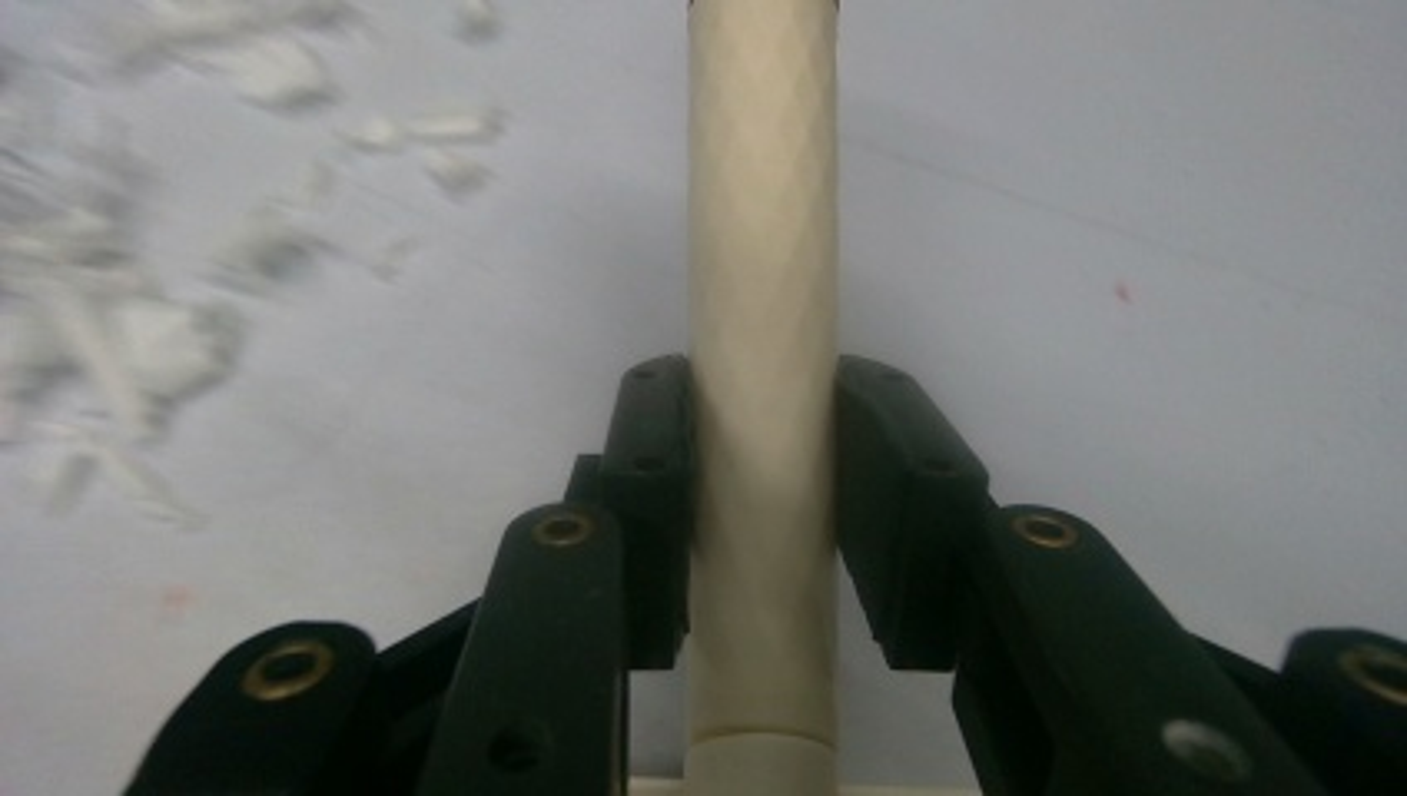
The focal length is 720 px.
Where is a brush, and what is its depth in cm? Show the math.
Position in the image: (764, 247)
Endpoints: (700, 397), (832, 398)
Span in pixels = √((832 − 700)² + (398 − 397)²) = 132 px
True span ≈ 1.8 cm
Distance from the camera = focal length × true span / span in pixels = 720 × 1.8 / 132 = 9.8 cm
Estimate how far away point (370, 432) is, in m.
0.147
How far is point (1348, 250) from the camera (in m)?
0.160
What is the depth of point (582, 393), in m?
0.150
